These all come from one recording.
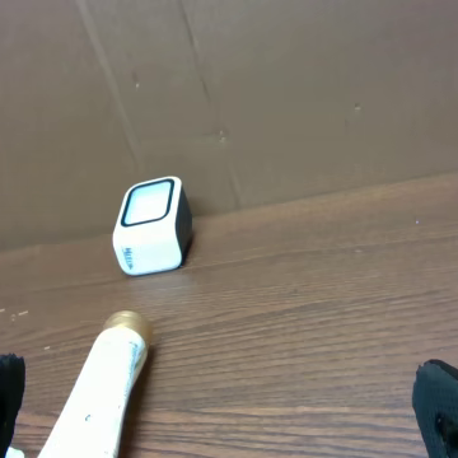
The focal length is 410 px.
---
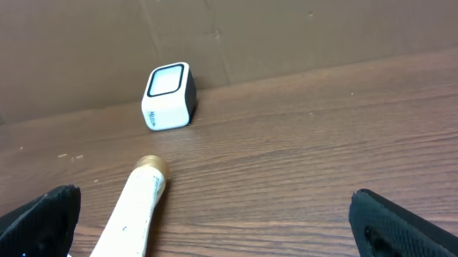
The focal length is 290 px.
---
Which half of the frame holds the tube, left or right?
left
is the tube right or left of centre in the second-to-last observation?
left
